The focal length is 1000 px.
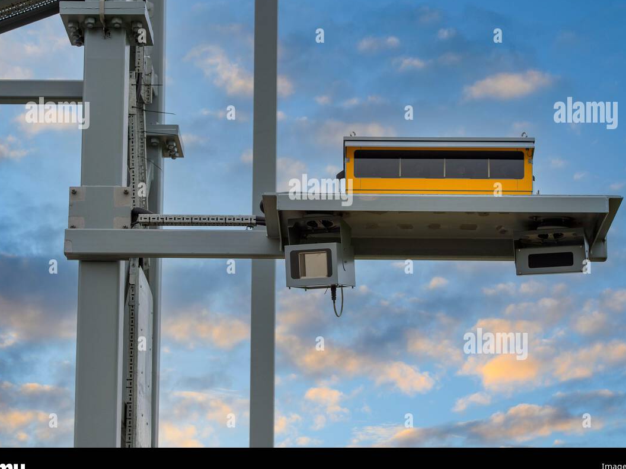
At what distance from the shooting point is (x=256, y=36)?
1915 cm

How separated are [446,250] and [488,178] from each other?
4.58 ft

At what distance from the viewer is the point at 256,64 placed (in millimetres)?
19161

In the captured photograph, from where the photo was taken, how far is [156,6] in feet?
65.2

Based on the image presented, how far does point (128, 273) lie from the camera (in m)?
15.8

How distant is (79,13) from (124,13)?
68 centimetres

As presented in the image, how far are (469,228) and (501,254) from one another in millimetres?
876

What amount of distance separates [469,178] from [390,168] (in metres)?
1.32

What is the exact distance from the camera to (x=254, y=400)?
59.8 ft

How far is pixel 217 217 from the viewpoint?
15.0 m

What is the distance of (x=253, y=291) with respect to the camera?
61.8 feet

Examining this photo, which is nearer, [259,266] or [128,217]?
[128,217]

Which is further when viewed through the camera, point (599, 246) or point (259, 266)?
point (259, 266)

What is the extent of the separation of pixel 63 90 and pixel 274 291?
22.3ft

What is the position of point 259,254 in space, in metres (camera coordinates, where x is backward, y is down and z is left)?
(-15.08, 0.31, 0.81)

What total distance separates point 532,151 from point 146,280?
22.9 feet

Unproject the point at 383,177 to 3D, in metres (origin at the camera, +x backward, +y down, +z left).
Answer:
(-16.53, -0.95, -1.17)

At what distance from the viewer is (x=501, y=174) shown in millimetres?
16197

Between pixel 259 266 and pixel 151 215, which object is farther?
pixel 259 266

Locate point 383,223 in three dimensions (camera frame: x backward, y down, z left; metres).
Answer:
(-15.02, -0.17, -1.06)

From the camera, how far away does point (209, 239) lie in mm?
14922
